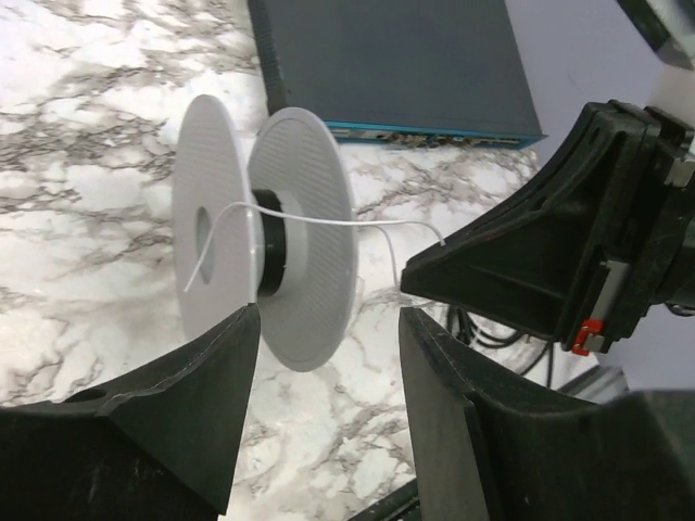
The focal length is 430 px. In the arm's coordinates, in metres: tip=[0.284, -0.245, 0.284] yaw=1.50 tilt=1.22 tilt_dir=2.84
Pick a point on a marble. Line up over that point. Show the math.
Marble: at (102, 76)
Going straight down, the gripper lands at: (179, 359)
Error right in the image ≈ -0.095 m
Error up in the image ≈ 0.246 m
Image right, in the arm's axes = (cos(yaw), sin(yaw)) = (cos(1.50), sin(1.50)) = (0.071, 0.997)
Image up, in the arm's axes = (-sin(yaw), cos(yaw)) = (-0.997, 0.071)
Move = error right × image right + error up × image up = -0.095 × (0.071, 0.997) + 0.246 × (-0.997, 0.071) = (-0.252, -0.077) m
Target = tip + move = (0.284, -0.245) + (-0.252, -0.077) = (0.032, -0.322) m
Distance to move = √((-0.252)² + (-0.077)²) = 0.264 m
Lined up before the move (within 0.02 m)? 0.264 ≥ 0.02, so no
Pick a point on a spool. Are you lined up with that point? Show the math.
Spool: at (290, 266)
Going straight down, the gripper lands at: (179, 359)
Error right in the image ≈ 0.042 m
Error up in the image ≈ 0.057 m
Image right, in the arm's axes = (cos(yaw), sin(yaw)) = (cos(1.50), sin(1.50)) = (0.071, 0.997)
Image up, in the arm's axes = (-sin(yaw), cos(yaw)) = (-0.997, 0.071)
Move = error right × image right + error up × image up = 0.042 × (0.071, 0.997) + 0.057 × (-0.997, 0.071) = (-0.054, 0.046) m
Target = tip + move = (0.284, -0.245) + (-0.054, 0.046) = (0.230, -0.199) m
Distance to move = √((-0.054)² + 0.046²) = 0.071 m
Lined up (within 0.02 m)? 0.071 ≥ 0.02, so no
